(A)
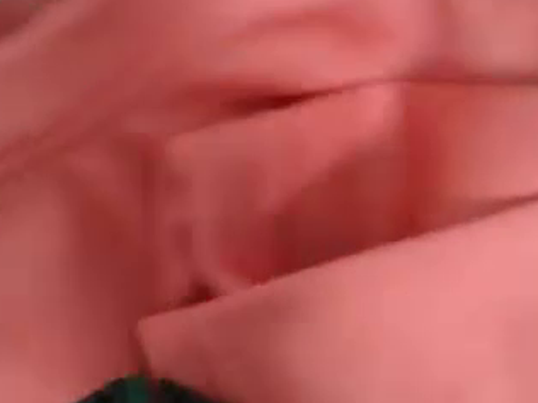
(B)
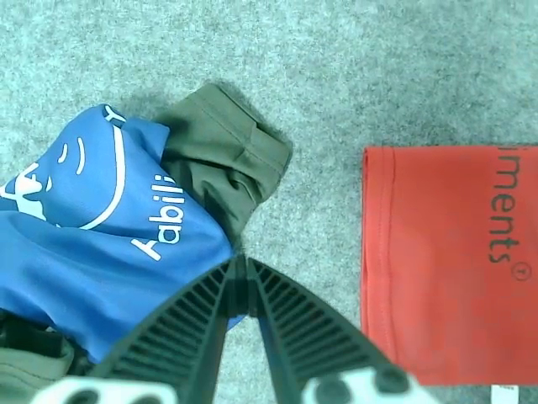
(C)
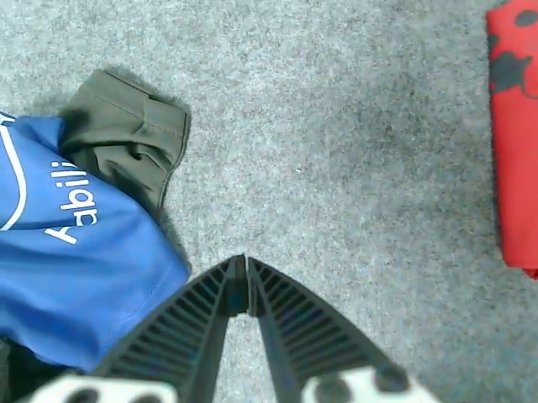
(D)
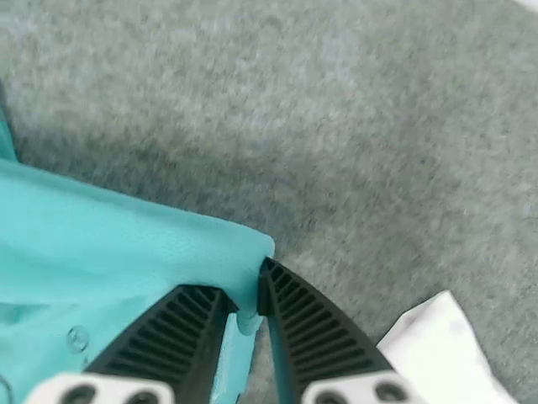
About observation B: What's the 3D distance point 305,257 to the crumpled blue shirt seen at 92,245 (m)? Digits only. 0.130
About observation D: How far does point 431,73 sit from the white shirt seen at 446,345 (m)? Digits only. 0.184
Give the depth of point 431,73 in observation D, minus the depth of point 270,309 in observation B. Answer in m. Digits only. 0.169
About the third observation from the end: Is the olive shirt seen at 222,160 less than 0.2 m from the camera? No
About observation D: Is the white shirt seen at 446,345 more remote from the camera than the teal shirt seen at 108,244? Yes
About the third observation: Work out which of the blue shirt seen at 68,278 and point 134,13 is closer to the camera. blue shirt seen at 68,278
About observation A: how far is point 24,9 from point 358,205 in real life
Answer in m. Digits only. 0.054
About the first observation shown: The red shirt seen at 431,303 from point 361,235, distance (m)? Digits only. 0.014
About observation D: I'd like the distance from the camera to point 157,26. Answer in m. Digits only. 0.233
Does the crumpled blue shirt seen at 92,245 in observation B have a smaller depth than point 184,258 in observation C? Yes
